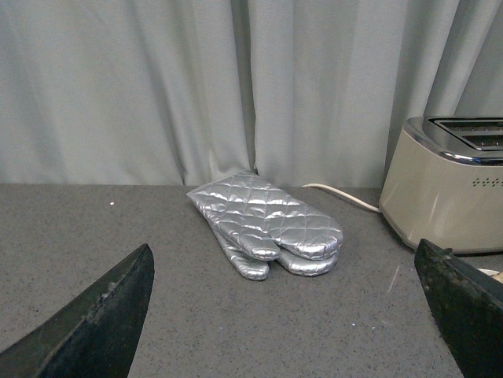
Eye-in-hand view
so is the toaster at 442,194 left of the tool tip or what no
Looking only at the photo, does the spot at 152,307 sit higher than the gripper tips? no
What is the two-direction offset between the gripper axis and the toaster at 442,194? right by 26.0 cm, down by 15.4 cm
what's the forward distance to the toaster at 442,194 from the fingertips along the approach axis 29.9 cm
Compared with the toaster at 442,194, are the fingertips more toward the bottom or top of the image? bottom
